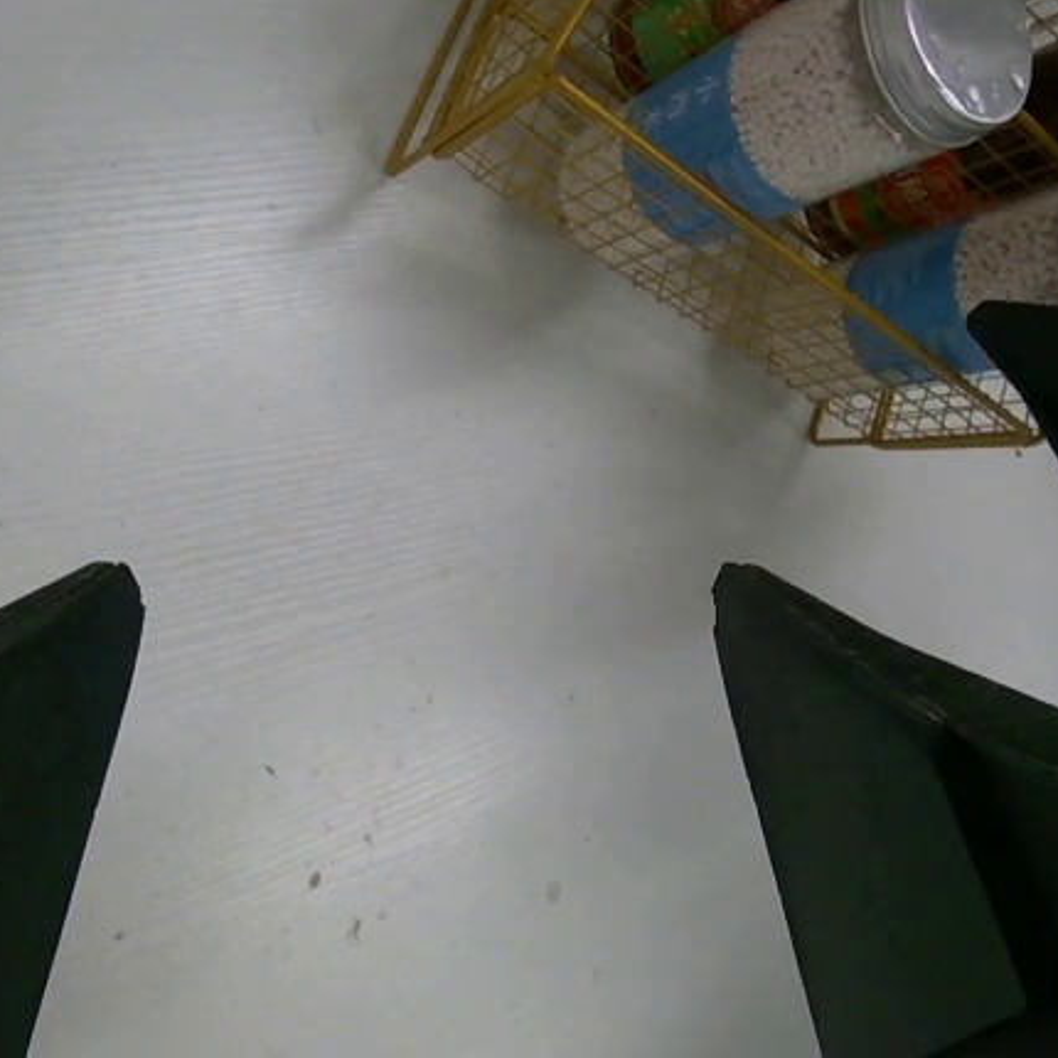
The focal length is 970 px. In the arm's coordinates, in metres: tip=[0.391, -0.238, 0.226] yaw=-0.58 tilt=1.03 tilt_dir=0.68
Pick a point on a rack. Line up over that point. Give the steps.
Rack: pixel (522, 97)
Spot straight below the gripper: (171, 566)
Offset right in the image ≈ 0.078 m
Offset up in the image ≈ 0.137 m
Image right, in the arm's axes = (cos(yaw), sin(yaw)) = (cos(-0.58), sin(-0.58)) = (0.836, -0.548)
Image up, in the arm's axes = (-sin(yaw), cos(yaw)) = (0.548, 0.836)
Move = offset right · image right + offset up · image up = 0.078 · (0.836, -0.548) + 0.137 · (0.548, 0.836) = (0.140, 0.072) m
Target = tip + move = (0.391, -0.238) + (0.140, 0.072) = (0.531, -0.166) m
Length of the move = √(0.140² + 0.072²) = 0.157 m
Lined up already (within 0.02 m)? 0.157 ≥ 0.02, so no
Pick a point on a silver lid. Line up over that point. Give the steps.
Silver lid: pixel (943, 23)
Spot straight below the gripper: (171, 566)
Offset right in the image ≈ 0.151 m
Offset up in the image ≈ 0.136 m
Image right, in the arm's axes = (cos(yaw), sin(yaw)) = (cos(-0.58), sin(-0.58)) = (0.836, -0.548)
Image up, in the arm's axes = (-sin(yaw), cos(yaw)) = (0.548, 0.836)
Move = offset right · image right + offset up · image up = 0.151 · (0.836, -0.548) + 0.136 · (0.548, 0.836) = (0.201, 0.031) m
Target = tip + move = (0.391, -0.238) + (0.201, 0.031) = (0.592, -0.207) m
Length of the move = √(0.201² + 0.031²) = 0.203 m
Lined up already (within 0.02 m)? 0.203 ≥ 0.02, so no
